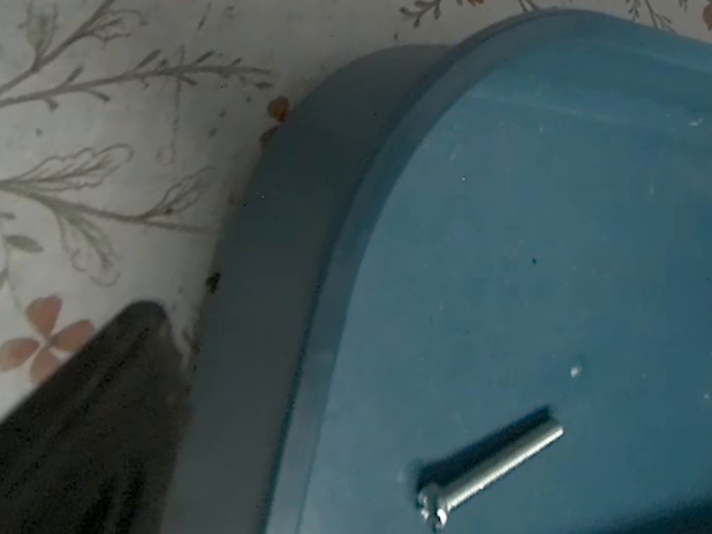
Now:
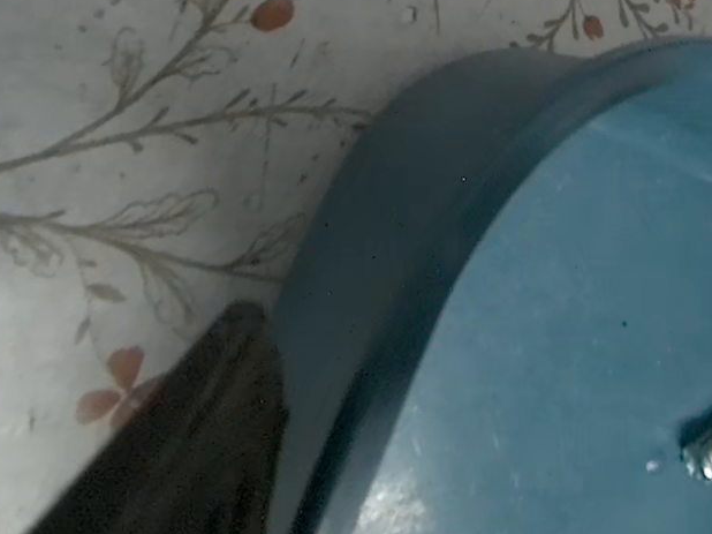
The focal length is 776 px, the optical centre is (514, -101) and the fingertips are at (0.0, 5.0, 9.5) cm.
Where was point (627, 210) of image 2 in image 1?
[519, 160]
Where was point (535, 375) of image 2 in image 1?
[458, 323]
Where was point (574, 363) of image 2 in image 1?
[491, 304]
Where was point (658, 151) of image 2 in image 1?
[536, 103]
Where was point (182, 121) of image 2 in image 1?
[96, 80]
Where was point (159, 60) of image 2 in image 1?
[73, 23]
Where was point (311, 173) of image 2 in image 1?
[220, 128]
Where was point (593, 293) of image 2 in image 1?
[500, 240]
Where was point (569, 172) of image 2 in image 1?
[459, 140]
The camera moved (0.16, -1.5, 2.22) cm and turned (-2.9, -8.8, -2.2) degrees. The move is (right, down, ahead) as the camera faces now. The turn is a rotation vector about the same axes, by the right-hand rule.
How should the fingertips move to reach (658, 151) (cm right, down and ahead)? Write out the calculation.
Match in image 1: (536, 103)
Lens distortion: small
Without the rotation = (536, 103) rotated by (2.9, 8.8, 2.2) degrees = (649, 67)
Shift in y = 67 - 151 = -84 px
Pixels from centre = 67 - (-101) = 168 px
Depth = (focal length · move down - pixels from centre · move ahead) / shift = (776 · (-1.5) - 168 · 2.22) / (-84) = (-1164 - 372.96) / (-84) = -1536.96 / (-84) = 18.3 cm
Right of the camera ≈ 3.4 cm
Down from the camera ≈ 5.5 cm
From the fingertips = (right, down, depth) - fingertips = (3.4, 5.5, 18.3) - (0.0, 5.0, 9.5) = (3.4, 0.5, 8.8) cm
Between the fingers? no
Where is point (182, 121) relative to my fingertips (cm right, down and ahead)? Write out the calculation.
Match in image 1: (96, 80)
Lens distortion: small
Without the rotation = (96, 80) rotated by (2.9, 8.8, 2.2) degrees = (237, 16)
Shift in y = 16 - 121 = -105 px
Pixels from centre = 16 - (-101) = 117 px
Depth = (focal length · move down - pixels from centre · move ahead) / shift = (776 · (-1.5) - 117 · 2.22) / (-105) = (-1164 - 259.74) / (-105) = -1423.74 / (-105) = 13.6 cm
Right of the camera ≈ -5.8 cm
Down from the camera ≈ 3.6 cm
From the fingertips = (right, down, depth) - fingertips = (-5.8, 3.6, 13.6) - (0.0, 5.0, 9.5) = (-5.8, -1.4, 4.1) cm
Between the fingers? no
